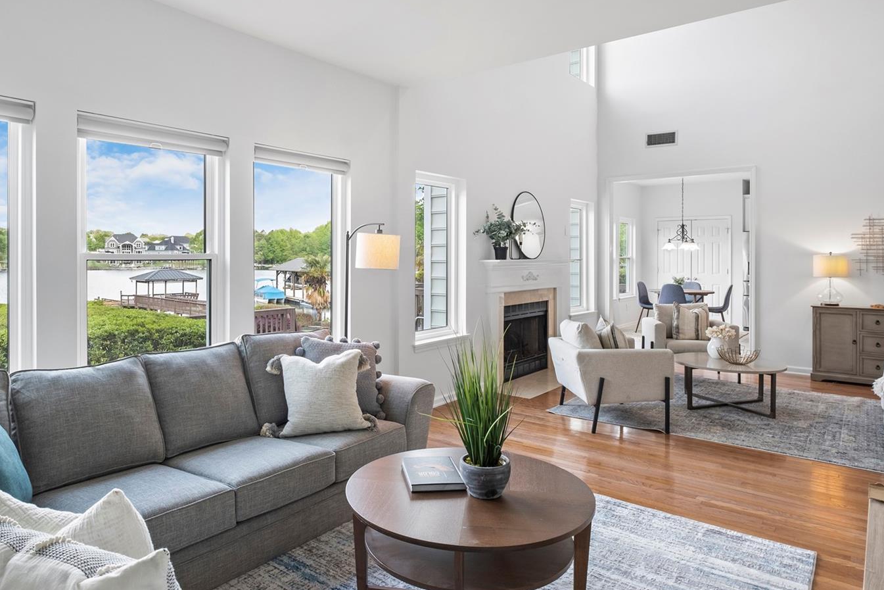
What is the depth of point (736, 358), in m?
4.725
